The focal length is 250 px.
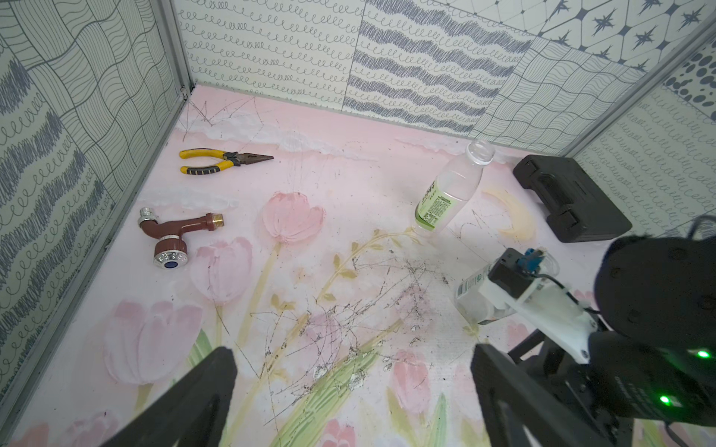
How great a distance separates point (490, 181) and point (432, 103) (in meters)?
0.261

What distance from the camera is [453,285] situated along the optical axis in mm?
465

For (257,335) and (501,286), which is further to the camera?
(257,335)

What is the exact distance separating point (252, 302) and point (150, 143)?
416mm

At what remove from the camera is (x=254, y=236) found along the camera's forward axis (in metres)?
0.421

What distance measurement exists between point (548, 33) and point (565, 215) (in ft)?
1.333

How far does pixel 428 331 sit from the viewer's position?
0.405 m

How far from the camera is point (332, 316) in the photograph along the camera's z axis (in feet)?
1.247

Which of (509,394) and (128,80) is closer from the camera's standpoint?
(509,394)

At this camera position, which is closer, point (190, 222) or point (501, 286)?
point (501, 286)

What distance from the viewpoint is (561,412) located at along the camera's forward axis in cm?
6.2

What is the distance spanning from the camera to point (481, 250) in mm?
532

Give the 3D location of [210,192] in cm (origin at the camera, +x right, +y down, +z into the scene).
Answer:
(-25.3, -4.1, 44.4)

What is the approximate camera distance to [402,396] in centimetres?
34.5

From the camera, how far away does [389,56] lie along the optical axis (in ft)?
2.009

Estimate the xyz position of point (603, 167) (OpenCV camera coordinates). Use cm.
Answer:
(79.5, -14.7, 79.5)

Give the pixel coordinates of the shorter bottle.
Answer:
[476, 297]

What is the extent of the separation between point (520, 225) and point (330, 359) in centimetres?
53.5
